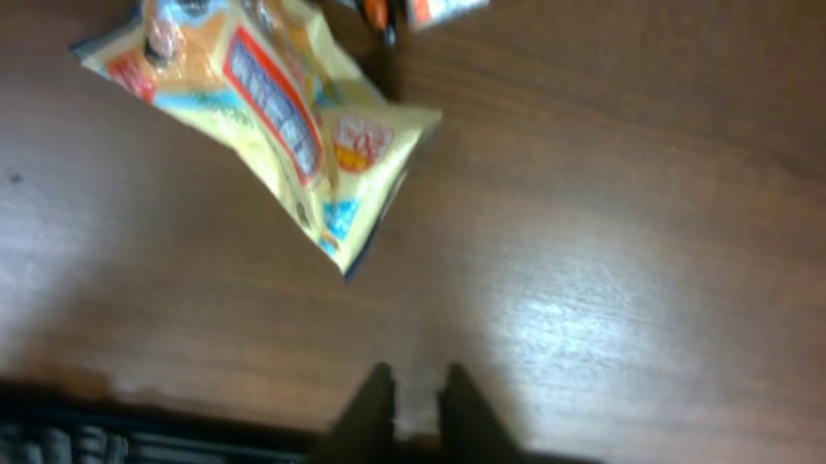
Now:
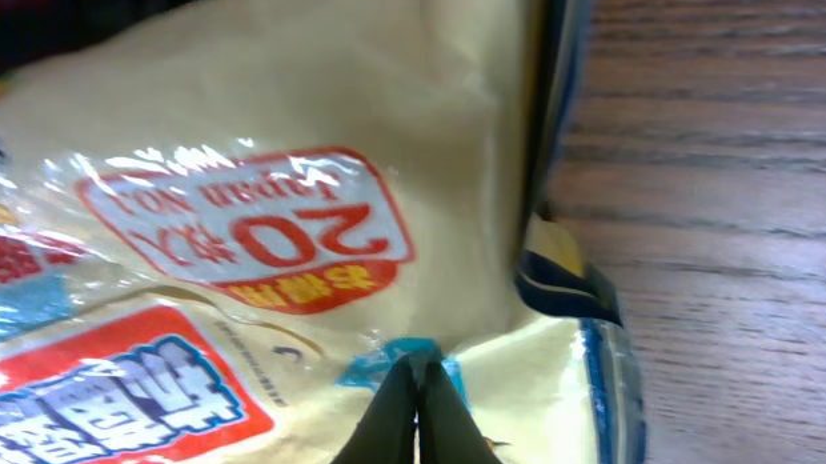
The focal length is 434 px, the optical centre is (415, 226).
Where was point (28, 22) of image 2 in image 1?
out of view
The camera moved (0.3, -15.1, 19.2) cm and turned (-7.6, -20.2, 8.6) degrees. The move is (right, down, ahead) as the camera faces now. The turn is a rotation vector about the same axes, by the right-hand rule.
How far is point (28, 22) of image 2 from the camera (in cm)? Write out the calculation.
Same point in image 1: out of view, so can't triangulate
Depth by eye ≈ 7.4 cm
